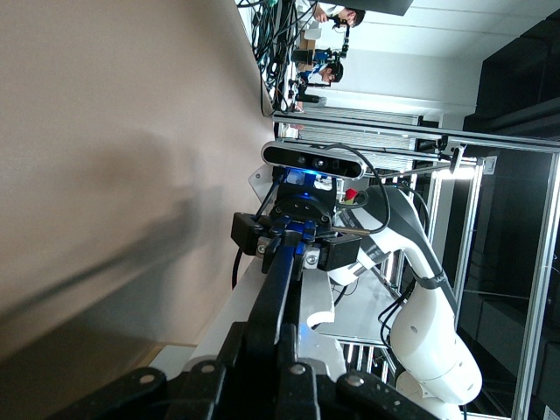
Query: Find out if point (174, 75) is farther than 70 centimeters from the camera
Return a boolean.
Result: false
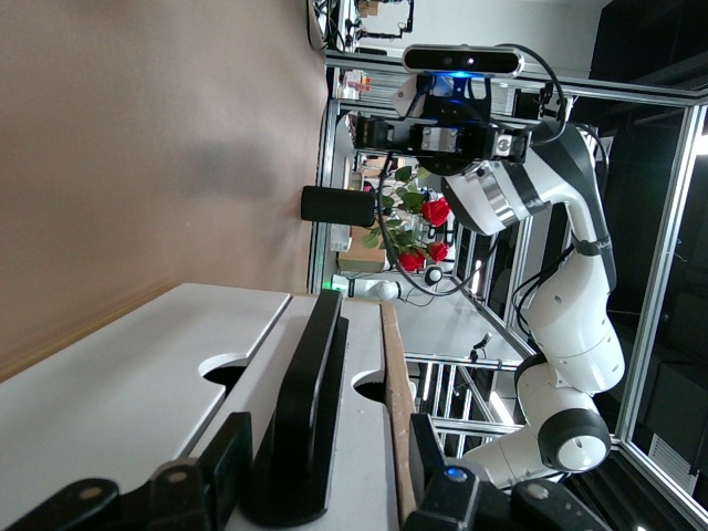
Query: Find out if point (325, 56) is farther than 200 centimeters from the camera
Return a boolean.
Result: false
